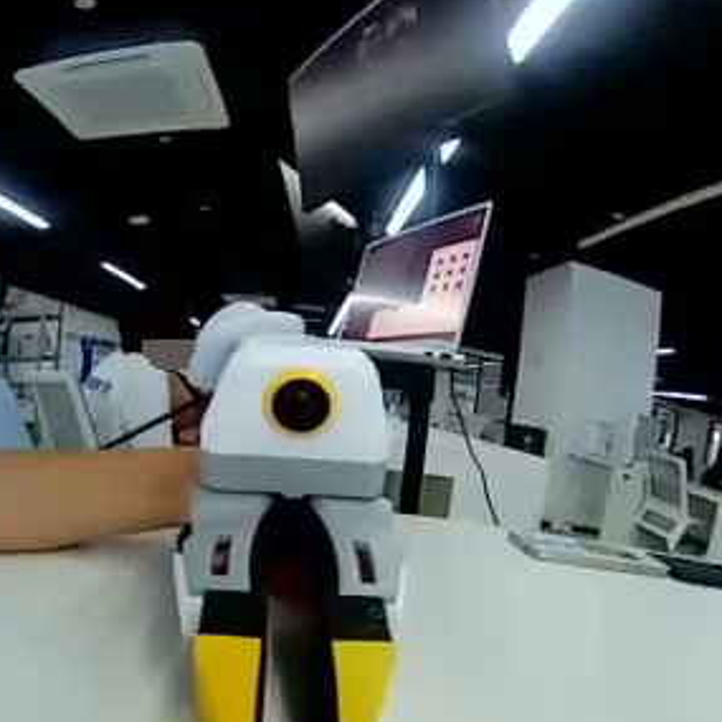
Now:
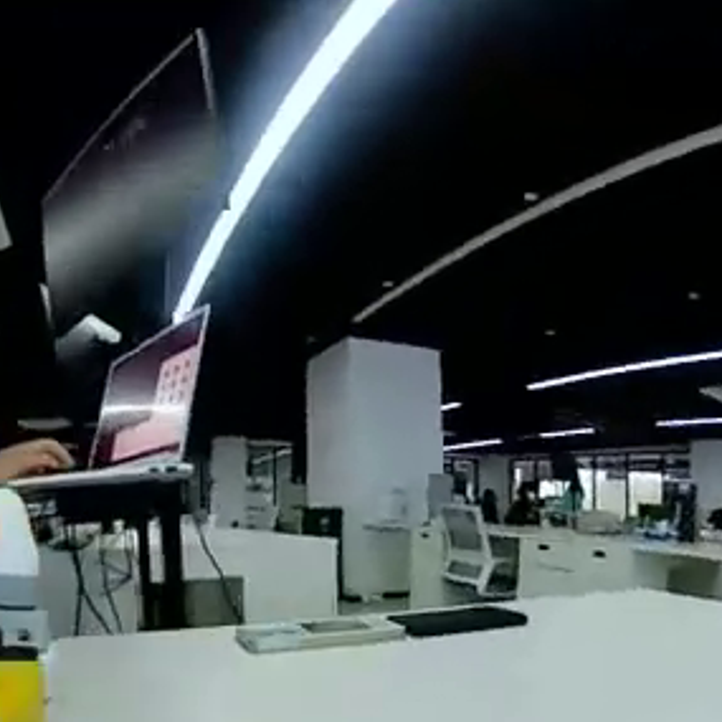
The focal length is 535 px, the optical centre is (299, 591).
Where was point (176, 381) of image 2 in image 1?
[452, 270]
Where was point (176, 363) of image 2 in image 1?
[452, 253]
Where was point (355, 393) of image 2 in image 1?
[573, 319]
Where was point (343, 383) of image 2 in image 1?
[561, 307]
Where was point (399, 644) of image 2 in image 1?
[662, 584]
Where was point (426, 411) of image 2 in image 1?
[641, 351]
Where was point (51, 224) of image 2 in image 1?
[302, 103]
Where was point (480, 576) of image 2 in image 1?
[672, 531]
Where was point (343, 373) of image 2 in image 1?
[562, 296]
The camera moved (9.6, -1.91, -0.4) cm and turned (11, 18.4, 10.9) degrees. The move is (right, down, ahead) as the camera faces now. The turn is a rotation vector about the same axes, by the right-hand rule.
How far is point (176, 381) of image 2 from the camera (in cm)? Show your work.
In image 1: (452, 270)
Lens distortion: too large to triangulate
Estimated depth ≈ 72.2 cm
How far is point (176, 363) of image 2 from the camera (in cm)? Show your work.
In image 1: (452, 253)
Lens distortion: too large to triangulate
Estimated depth ≈ 72.8 cm
